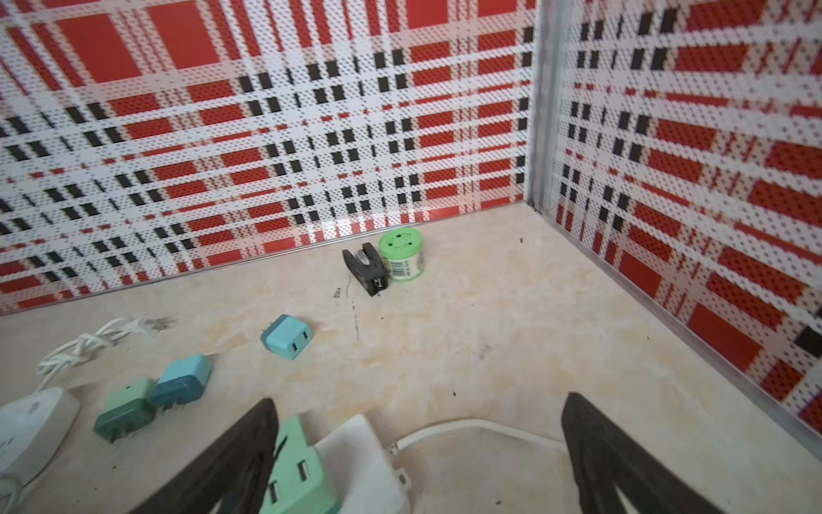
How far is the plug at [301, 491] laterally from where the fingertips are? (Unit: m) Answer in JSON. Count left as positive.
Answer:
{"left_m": 0.07}
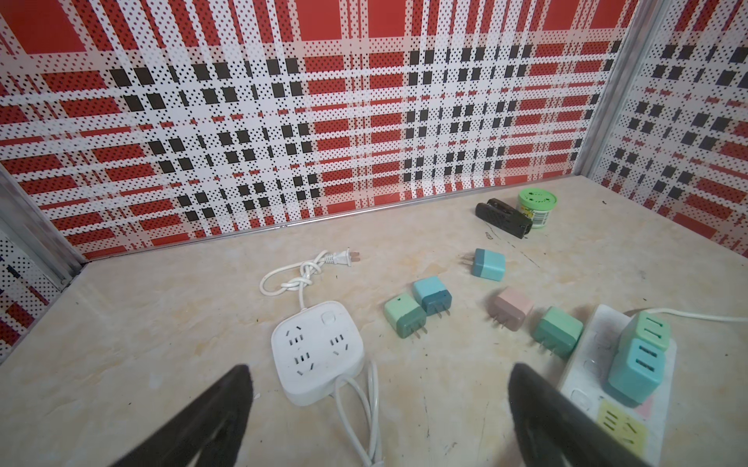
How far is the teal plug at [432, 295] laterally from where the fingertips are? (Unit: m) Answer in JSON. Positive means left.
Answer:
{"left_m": -0.08}
